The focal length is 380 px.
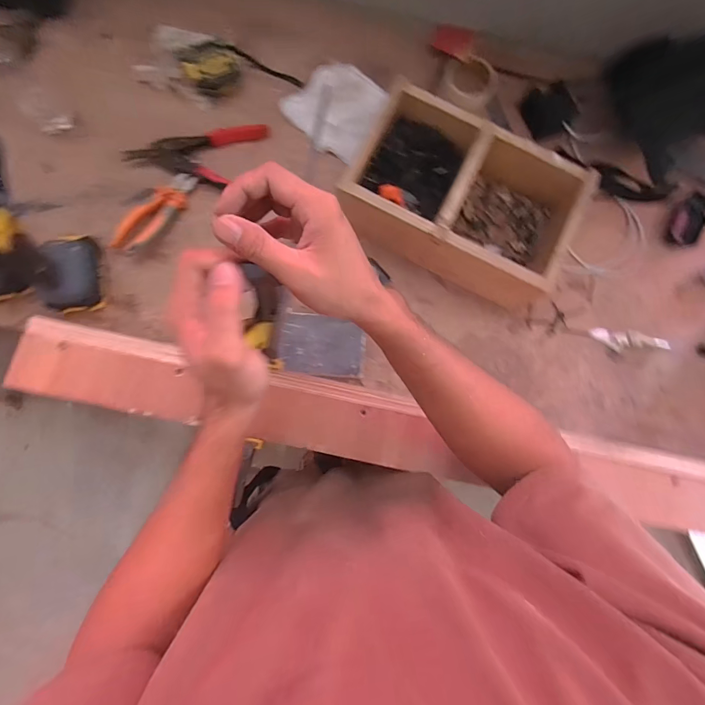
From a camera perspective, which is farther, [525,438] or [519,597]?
[525,438]

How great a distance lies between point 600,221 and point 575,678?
27.24 inches

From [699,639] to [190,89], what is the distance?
34.83 inches

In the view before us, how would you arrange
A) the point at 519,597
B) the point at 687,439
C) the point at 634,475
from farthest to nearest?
the point at 687,439, the point at 634,475, the point at 519,597

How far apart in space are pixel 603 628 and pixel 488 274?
54.6 cm

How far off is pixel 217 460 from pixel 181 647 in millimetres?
117

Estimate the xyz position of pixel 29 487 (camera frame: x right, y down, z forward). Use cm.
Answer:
(-105.1, 43.4, 125.2)

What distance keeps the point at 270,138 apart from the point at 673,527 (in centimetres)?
80.7

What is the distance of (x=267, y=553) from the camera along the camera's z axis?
1.141ft

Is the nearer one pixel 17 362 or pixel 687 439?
pixel 17 362

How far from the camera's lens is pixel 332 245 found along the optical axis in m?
0.262

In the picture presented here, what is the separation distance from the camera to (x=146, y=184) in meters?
0.638

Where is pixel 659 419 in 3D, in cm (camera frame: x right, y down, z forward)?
(52.3, 11.2, 66.4)

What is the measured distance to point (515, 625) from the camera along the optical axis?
220 millimetres

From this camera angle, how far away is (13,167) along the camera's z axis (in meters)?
0.609

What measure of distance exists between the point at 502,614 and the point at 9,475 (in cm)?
163.6

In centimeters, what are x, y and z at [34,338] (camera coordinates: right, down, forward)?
(-35.0, -1.7, 41.6)

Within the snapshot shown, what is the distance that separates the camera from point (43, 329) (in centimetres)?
41.6

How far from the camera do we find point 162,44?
620 millimetres

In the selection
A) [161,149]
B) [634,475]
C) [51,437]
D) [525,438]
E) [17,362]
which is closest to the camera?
[525,438]

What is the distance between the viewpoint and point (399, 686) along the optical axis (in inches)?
7.76

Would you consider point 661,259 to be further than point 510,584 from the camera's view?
Yes

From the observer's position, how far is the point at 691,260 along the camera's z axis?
70.4 cm
